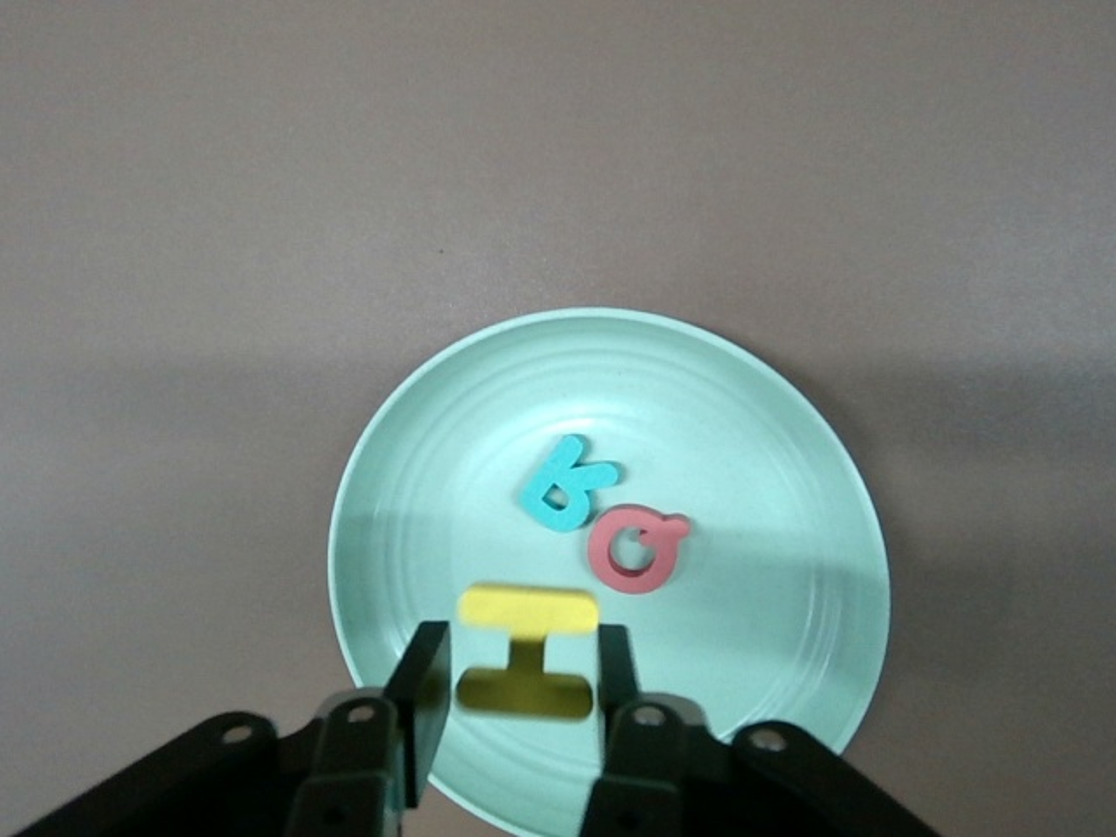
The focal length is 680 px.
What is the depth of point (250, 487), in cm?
28.9
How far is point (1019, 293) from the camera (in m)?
0.22
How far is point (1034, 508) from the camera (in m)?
0.23
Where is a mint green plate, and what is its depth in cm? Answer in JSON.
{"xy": [764, 626], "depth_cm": 24.4}
